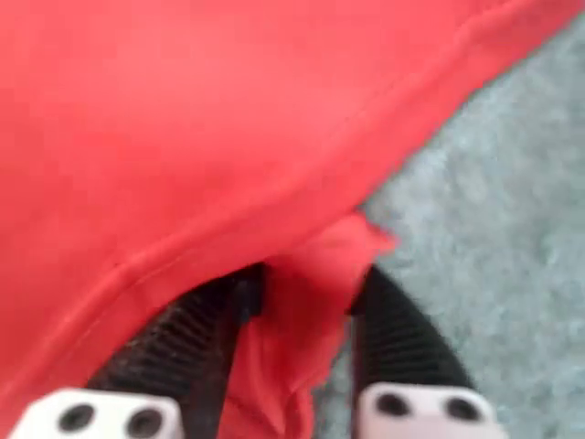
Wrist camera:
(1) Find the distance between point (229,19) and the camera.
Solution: About 0.098m from the camera.
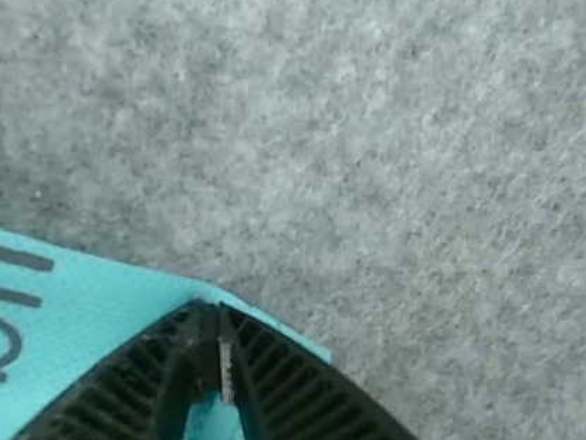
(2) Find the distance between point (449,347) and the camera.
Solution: About 0.138m from the camera.
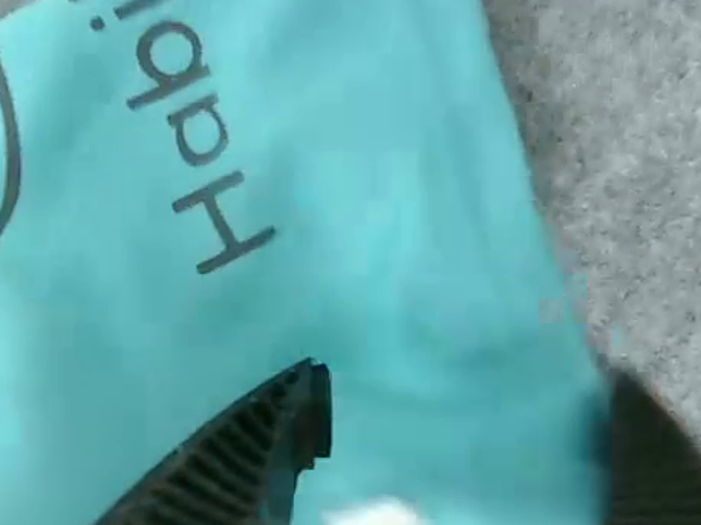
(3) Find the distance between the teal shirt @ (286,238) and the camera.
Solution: About 0.144m from the camera.
